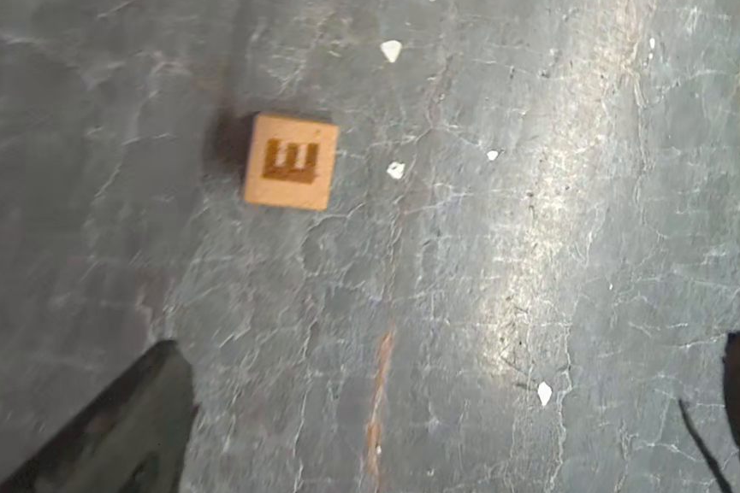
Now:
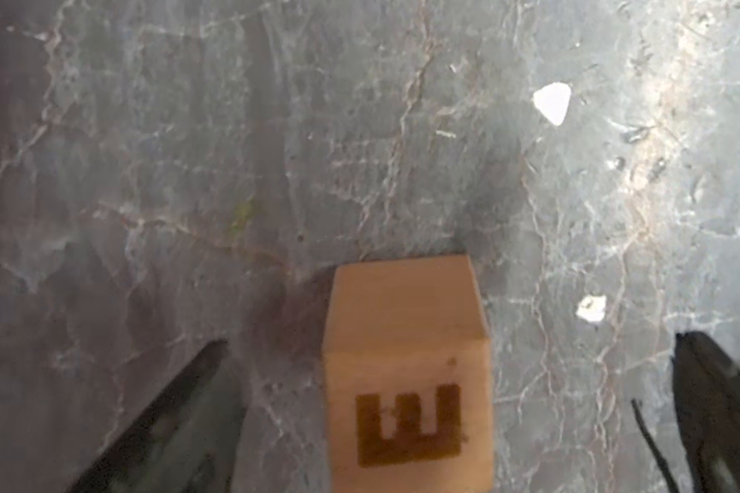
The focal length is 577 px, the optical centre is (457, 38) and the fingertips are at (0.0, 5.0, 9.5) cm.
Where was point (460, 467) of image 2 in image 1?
[310, 191]
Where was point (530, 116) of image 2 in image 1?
[379, 54]
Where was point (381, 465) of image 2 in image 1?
[272, 179]
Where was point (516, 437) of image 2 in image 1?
[341, 242]
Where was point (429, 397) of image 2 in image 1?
[303, 148]
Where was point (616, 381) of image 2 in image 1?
[403, 218]
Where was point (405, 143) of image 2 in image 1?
[311, 53]
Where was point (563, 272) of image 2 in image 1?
[383, 144]
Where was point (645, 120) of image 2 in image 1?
[437, 70]
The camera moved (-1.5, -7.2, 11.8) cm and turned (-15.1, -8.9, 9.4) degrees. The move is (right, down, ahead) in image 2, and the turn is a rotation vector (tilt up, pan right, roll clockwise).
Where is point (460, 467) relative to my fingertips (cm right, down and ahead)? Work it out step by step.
Same point in image 1: (310, 191)
Lens distortion: small
Without the rotation = (310, 191) rotated by (15.1, 8.9, -9.4) degrees = (419, 47)
Shift in y = 47 − 467 = -420 px
Pixels from centre = 47 − 38 = 9 px
Depth = (focal length × move down − pixels from centre × move ahead) / shift = (577 × (-7.2) − 9 × 11.8) / (-420) = (-4154.4 − 106.2) / (-420) = -4260.6 / (-420) = 10.1 cm
Right of the camera ≈ 0.1 cm
Down from the camera ≈ 7.1 cm
From the fingertips = (right, down, depth) − fingertips = (0.1, 7.1, 10.1) − (0.0, 5.0, 9.5) = (0.1, 2.1, 0.6) cm
Between the fingers? no
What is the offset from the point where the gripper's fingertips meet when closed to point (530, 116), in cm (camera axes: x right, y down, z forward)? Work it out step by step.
Same point in image 1: (379, 54)
Lens distortion: small
Without the rotation = (379, 54) rotated by (15.1, 8.9, -9.4) degrees = (459, -94)
Shift in y = -94 − 116 = -210 px
Pixels from centre = -94 − 38 = -132 px
Depth = (focal length × move down − pixels from centre × move ahead) / shift = (577 × (-7.2) − (-132) × 11.8) / (-210) = (-4154.4 − (-1557.6)) / (-210) = -2596.8 / (-210) = 12.4 cm
Right of the camera = (x − centre x) × depth / focal length = (530 − 457) × 12.4 / 577 = 1.6 cm
Down from the camera = (y − centre y) × depth / focal length = (116 − 38) × 12.4 / 577 = 1.7 cm
From the fingertips = (right, down, depth) − fingertips = (1.6, 1.7, 12.4) − (0.0, 5.0, 9.5) = (1.6, -3.3, 2.9) cm
Between the fingers? no
